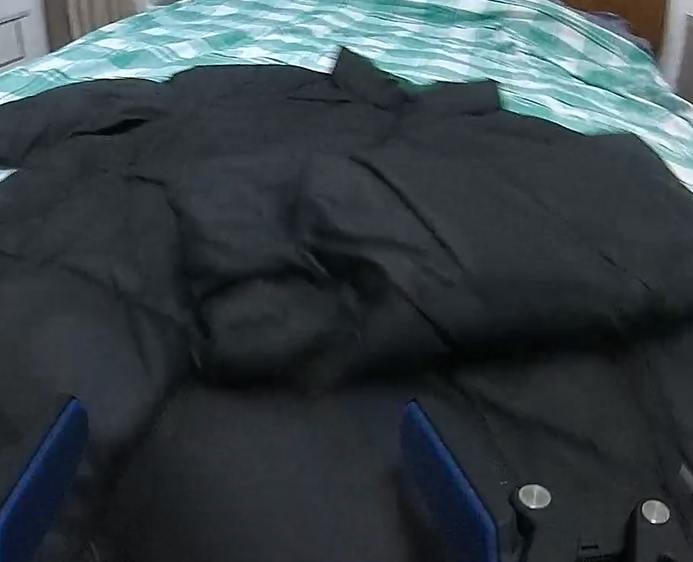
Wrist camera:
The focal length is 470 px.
Is the point at <104, 516> set back farther from the camera than the point at <143, 341>?
No.

Is the point at <613, 73> set back farther from the camera than the point at <599, 434>?
Yes.

Is the point at <323, 556> set back farther from the camera than the point at <306, 304>?
No.

Estimate the camera's range to the point at <278, 486>.
The camera is 14.1cm from the point at <278, 486>.

What's the straight distance from the point at <613, 73> over to the point at <306, 304>?
That's roughly 111.7cm.

Tell me the distance between the point at <599, 434> and the point at <104, 516>.
The distance is about 18.4cm.

Taking depth into account, what's the distance between the point at <278, 486> and the point at <323, 556>?
About 2.8cm.

